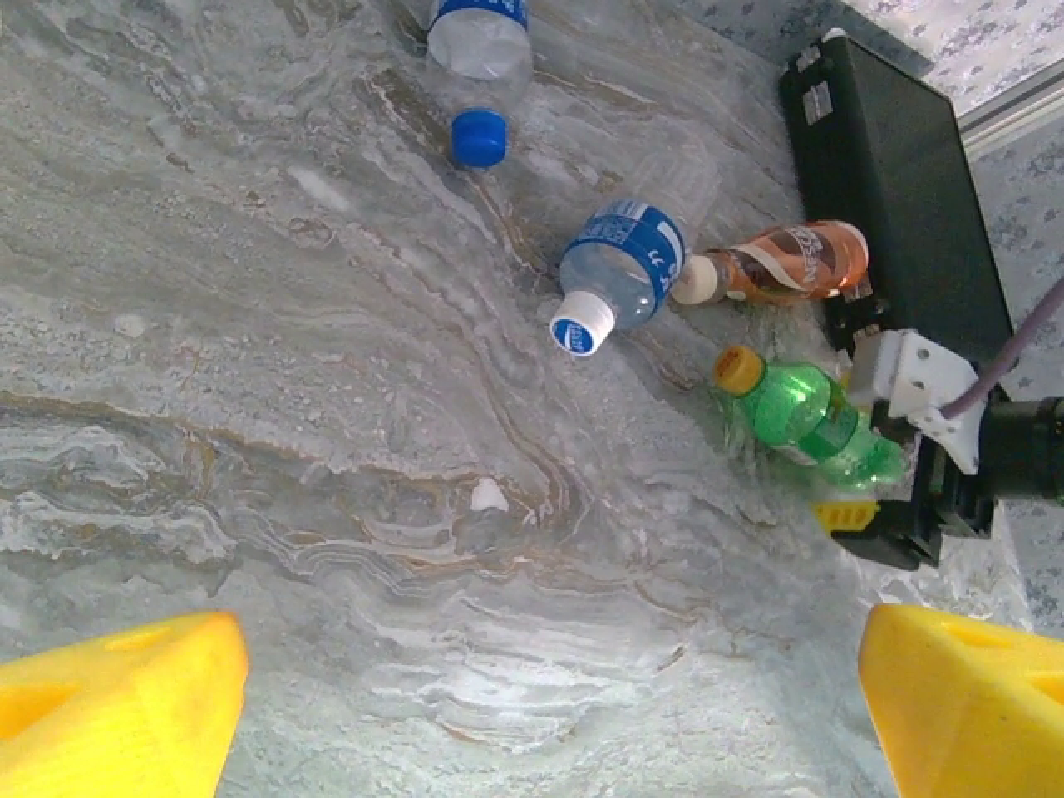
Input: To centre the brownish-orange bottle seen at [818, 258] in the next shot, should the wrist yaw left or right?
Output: right
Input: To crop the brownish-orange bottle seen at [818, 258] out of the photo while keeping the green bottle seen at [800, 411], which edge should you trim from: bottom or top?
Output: top
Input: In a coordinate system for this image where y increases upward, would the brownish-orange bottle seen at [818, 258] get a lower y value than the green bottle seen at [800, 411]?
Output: no
